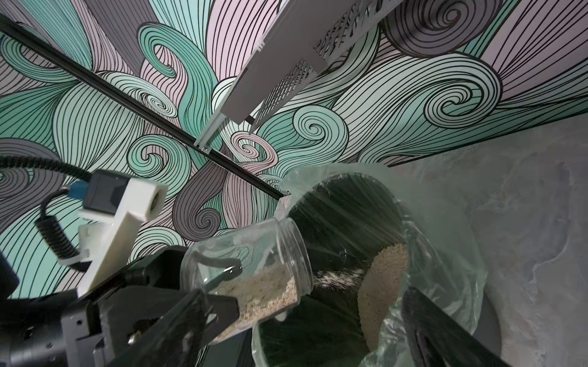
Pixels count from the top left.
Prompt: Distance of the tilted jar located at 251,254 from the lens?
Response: ~7.3 inches.

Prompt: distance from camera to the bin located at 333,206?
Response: ~11.5 inches.

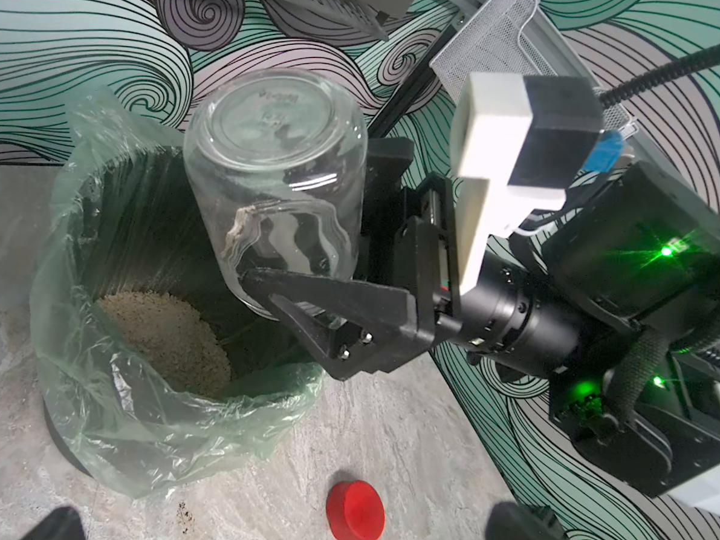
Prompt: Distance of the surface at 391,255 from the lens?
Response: ~9.1 inches.

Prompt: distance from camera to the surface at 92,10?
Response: ~16.1 inches.

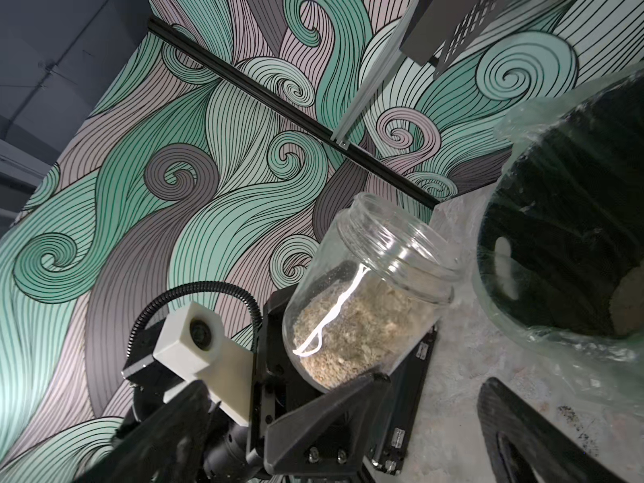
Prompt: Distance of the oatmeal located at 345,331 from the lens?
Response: ~6.2 inches.

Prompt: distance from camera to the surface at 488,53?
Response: ~17.5 inches.

